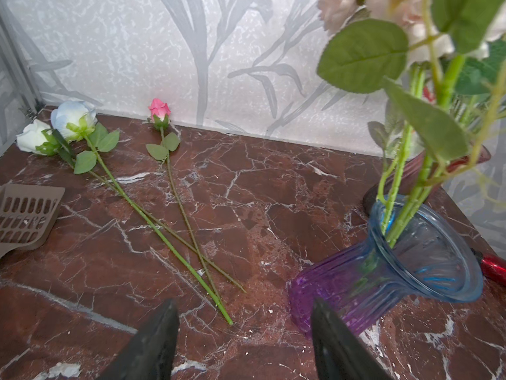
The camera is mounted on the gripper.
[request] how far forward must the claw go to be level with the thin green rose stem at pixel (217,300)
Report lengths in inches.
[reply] Roughly 6.5 inches
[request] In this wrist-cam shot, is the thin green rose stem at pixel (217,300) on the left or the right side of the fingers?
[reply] Left
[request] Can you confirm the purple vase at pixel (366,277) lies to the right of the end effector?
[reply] Yep
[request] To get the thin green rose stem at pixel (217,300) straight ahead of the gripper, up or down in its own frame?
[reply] Down
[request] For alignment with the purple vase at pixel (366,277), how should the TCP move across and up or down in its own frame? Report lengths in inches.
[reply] 5.0 inches to the right, then 3.6 inches down
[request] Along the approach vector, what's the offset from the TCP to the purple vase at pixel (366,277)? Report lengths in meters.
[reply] Roughly 0.097 meters
